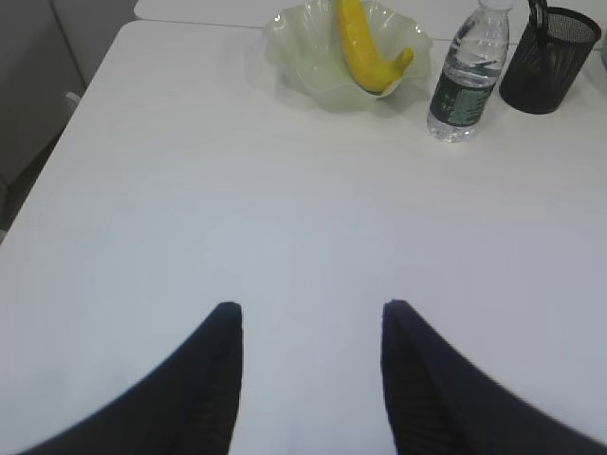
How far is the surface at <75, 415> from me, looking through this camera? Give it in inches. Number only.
13.7

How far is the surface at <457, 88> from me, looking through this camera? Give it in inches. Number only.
20.0

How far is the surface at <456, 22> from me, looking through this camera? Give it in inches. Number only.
29.2

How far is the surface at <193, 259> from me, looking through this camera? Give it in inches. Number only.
17.3

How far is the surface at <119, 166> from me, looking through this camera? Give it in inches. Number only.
20.0

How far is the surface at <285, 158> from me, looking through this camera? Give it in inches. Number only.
20.8

